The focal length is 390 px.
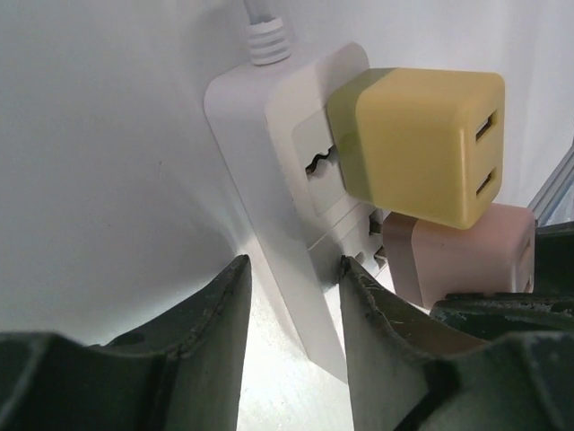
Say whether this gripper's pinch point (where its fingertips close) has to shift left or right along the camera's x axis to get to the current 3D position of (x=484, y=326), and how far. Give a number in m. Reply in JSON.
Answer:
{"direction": "right", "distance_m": 0.060}

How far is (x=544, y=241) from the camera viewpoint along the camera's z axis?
13.1cm

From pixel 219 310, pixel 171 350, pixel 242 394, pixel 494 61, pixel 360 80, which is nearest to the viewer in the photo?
pixel 171 350

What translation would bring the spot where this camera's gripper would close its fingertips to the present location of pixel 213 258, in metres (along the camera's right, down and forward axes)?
(-0.030, -0.003, -0.007)

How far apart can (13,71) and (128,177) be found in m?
0.036

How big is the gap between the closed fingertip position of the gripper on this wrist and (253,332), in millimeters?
42

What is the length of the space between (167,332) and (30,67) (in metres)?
0.069

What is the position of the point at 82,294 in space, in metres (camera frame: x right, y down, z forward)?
(-0.059, 0.023, 0.113)

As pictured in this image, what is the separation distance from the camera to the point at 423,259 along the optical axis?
0.131 m

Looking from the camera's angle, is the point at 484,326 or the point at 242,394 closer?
the point at 484,326

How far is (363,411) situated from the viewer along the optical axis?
0.089 meters

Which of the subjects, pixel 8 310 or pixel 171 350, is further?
pixel 8 310

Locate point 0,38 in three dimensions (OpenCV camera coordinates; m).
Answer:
(-0.063, -0.039, 0.086)

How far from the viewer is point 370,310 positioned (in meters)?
0.090

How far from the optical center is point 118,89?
0.105 meters

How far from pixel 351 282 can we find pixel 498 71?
241 millimetres

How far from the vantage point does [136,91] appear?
108mm

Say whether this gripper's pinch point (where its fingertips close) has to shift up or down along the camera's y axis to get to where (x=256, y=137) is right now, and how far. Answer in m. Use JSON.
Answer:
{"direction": "up", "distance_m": 0.041}

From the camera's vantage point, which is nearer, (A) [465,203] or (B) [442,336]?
(B) [442,336]

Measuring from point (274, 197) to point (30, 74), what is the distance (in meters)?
0.071

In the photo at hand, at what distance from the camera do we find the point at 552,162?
0.447 meters

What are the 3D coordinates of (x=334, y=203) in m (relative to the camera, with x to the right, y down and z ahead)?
(0.016, -0.004, 0.132)

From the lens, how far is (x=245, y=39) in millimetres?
126

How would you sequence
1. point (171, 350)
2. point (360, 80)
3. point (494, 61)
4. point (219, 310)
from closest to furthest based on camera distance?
point (171, 350), point (219, 310), point (360, 80), point (494, 61)

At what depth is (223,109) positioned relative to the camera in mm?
115

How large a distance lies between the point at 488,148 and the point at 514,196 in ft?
1.073

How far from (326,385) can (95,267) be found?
0.161m
